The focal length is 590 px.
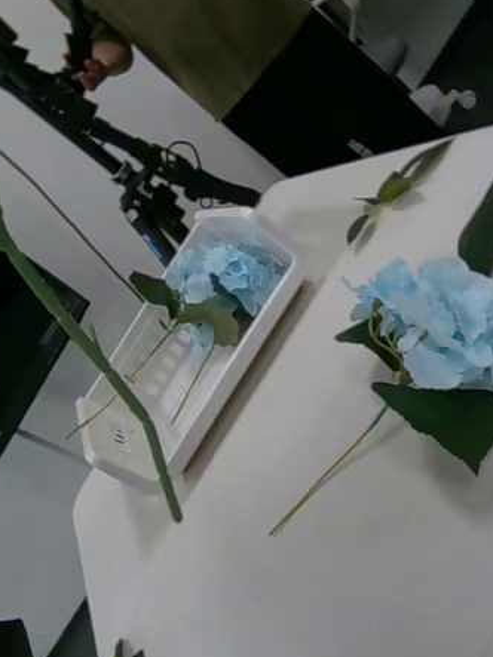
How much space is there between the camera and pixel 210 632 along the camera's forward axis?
0.526m

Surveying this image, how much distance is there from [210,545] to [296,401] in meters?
0.177

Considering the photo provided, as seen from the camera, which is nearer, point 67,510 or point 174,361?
point 174,361

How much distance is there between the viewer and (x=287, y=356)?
695mm

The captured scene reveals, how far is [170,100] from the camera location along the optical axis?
7.940 ft

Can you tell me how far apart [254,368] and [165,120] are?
1.936 meters

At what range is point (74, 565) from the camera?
8.839 ft

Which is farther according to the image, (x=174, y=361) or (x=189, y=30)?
(x=189, y=30)

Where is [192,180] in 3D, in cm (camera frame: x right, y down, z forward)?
(-10.2, -28.2, 112.7)

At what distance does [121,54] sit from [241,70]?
0.993 ft

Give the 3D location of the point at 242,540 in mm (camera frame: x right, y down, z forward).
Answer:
(-4, 207, 563)

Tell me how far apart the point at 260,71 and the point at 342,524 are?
1.257m

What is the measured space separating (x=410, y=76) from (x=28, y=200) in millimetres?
1780

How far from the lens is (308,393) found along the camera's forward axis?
24.05 inches

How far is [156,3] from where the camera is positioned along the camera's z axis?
1.368 metres

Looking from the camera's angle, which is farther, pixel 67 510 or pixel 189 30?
pixel 67 510

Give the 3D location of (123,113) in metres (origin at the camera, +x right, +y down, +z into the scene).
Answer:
(-0.487, -0.859, 2.383)

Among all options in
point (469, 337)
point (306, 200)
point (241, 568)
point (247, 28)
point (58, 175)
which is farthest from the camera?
point (58, 175)

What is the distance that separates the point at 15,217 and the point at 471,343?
7.277 ft

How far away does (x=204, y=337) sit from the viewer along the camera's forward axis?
2.824 ft

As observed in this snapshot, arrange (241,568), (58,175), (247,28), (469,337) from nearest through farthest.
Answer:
(469,337)
(241,568)
(247,28)
(58,175)

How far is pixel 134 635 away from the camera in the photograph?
0.638m

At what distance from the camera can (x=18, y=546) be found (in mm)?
2577
